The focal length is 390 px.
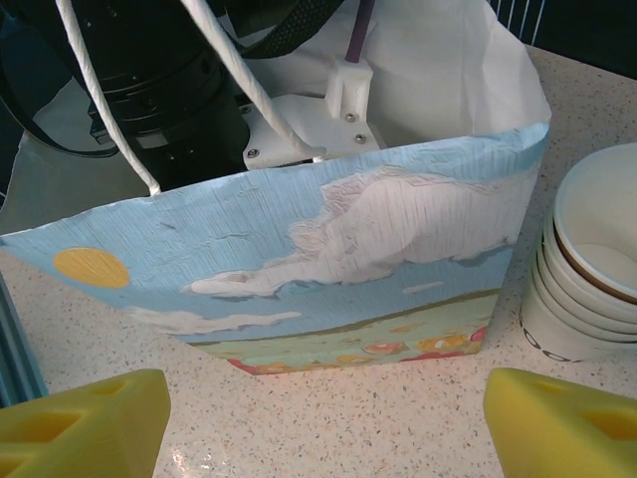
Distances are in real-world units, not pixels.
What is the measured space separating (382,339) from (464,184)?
0.173 meters

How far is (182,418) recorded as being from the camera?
0.372 m

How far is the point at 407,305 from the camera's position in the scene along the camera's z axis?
0.721ft

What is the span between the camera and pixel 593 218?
24.0 cm

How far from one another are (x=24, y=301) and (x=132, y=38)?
1.637ft

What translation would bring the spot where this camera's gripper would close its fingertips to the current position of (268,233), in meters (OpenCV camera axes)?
(-0.022, -0.038, 0.065)

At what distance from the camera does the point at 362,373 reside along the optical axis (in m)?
0.351

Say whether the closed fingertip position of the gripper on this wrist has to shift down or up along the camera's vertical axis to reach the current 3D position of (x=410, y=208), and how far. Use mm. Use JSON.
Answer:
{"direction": "up", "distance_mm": 47}

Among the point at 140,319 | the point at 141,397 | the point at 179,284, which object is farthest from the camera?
the point at 140,319

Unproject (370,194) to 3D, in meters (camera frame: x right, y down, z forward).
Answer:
(0.018, -0.017, 0.138)

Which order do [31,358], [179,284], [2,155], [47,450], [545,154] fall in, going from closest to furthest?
[47,450] → [179,284] → [545,154] → [31,358] → [2,155]

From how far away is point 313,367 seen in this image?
0.354 m

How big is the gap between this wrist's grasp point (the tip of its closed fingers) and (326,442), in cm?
27.5

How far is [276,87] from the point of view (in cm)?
22.5

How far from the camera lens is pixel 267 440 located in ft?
1.127

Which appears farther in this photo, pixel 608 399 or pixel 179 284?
pixel 179 284

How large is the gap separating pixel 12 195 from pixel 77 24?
0.290 ft

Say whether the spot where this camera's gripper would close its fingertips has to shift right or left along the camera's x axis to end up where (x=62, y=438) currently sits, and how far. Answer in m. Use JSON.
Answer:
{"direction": "left", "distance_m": 0.042}

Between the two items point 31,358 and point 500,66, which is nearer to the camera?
point 500,66

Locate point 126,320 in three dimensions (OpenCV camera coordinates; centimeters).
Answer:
(-22.0, 8.8, 44.2)

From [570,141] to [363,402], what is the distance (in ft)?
1.136

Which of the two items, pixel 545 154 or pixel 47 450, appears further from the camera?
pixel 545 154

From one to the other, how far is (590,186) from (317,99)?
160mm

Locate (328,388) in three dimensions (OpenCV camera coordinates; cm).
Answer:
(0.8, 13.2, 35.2)

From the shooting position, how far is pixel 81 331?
45.0cm

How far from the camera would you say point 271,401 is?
1.180 ft

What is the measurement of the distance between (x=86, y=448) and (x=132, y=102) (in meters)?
0.133
